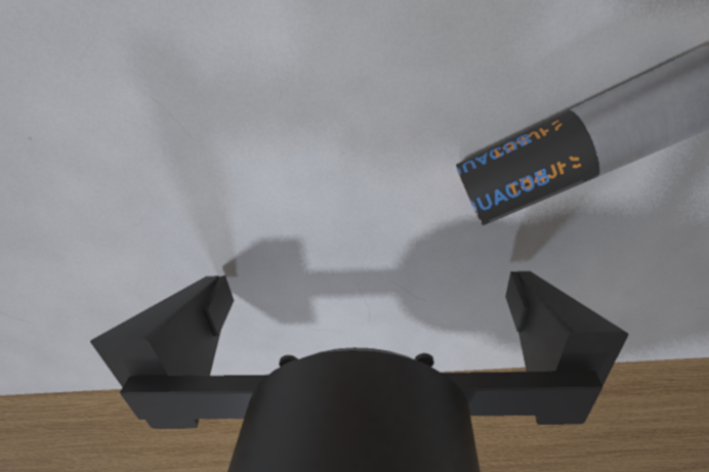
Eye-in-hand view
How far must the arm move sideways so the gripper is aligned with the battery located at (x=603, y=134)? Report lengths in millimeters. Probably 64 mm to the right.
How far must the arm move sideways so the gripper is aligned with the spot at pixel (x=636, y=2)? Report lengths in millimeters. Probably 72 mm to the right.
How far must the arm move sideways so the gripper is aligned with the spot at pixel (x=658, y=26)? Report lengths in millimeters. Probably 80 mm to the right.
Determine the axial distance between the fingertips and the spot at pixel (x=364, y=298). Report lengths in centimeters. Roughly 0.7 cm.
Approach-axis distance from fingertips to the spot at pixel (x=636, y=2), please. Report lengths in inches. Something like 0.4 in.
